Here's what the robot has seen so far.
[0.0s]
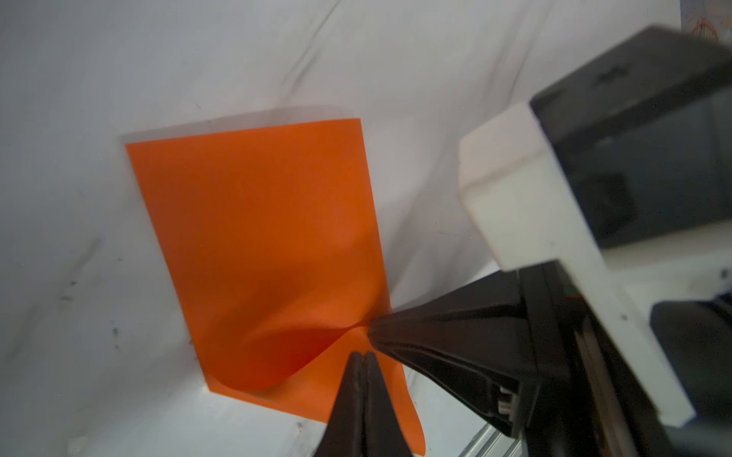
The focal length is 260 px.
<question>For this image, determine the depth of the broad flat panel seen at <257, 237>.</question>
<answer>around 4.7 in</answer>
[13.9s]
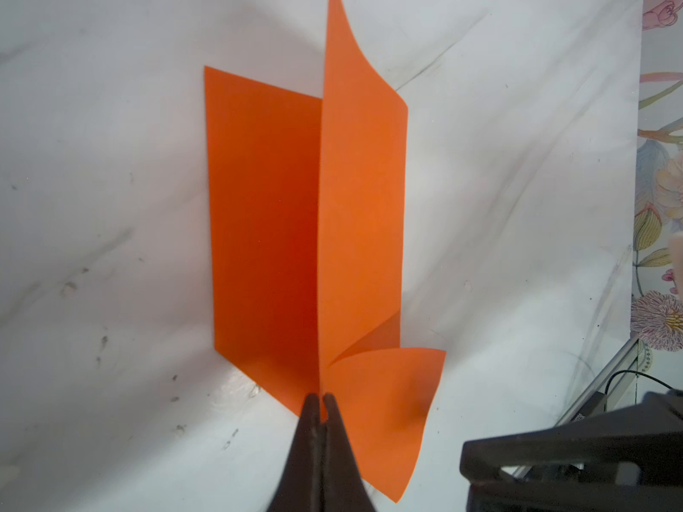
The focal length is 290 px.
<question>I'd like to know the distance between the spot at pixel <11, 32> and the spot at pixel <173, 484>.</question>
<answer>around 5.6 in</answer>
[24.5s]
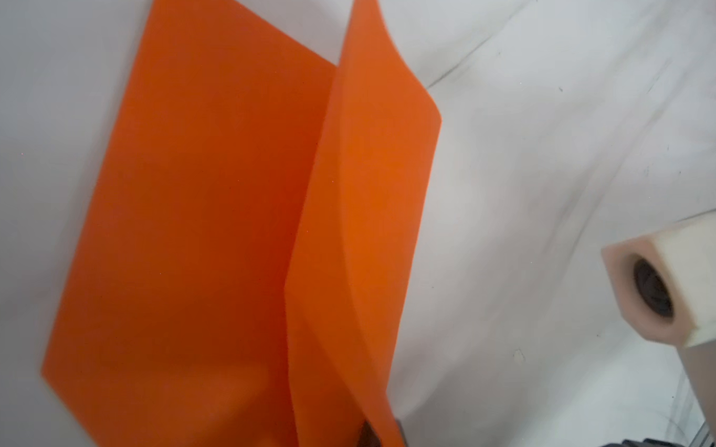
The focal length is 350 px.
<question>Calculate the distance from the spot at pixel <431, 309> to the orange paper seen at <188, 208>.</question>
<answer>around 3.8 in</answer>
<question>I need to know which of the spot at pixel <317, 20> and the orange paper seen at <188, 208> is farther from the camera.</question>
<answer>the spot at pixel <317, 20></answer>
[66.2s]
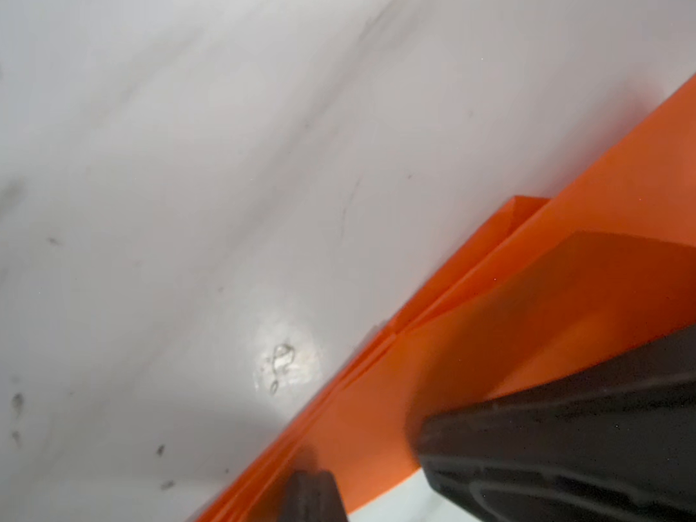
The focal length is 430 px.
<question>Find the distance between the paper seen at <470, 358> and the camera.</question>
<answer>around 4.2 in</answer>
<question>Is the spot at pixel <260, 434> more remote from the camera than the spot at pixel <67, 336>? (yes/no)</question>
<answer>yes</answer>
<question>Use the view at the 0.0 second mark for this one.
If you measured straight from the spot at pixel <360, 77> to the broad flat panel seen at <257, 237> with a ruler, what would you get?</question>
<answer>around 3.7 in</answer>
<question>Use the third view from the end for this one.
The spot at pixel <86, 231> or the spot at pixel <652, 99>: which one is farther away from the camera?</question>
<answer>the spot at pixel <652, 99></answer>
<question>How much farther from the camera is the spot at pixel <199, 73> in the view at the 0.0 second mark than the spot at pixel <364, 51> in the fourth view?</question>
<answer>0.8 in</answer>
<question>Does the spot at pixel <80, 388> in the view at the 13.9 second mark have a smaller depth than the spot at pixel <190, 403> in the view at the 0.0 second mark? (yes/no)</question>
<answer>yes</answer>
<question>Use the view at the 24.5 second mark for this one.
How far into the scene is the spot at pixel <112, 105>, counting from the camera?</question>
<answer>around 3.5 in</answer>
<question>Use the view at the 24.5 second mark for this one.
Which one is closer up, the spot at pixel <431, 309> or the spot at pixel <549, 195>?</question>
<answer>the spot at pixel <431, 309></answer>
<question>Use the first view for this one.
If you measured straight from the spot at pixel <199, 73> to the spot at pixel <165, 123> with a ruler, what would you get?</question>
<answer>around 0.9 in</answer>
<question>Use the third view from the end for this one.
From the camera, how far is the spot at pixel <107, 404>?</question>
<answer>around 3.5 in</answer>
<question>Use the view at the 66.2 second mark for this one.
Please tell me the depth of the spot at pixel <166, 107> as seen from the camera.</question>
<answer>around 2.7 in</answer>
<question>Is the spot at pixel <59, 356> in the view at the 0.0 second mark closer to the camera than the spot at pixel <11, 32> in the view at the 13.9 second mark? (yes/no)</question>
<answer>no</answer>
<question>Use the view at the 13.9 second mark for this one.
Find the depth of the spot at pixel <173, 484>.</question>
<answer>around 4.0 in</answer>
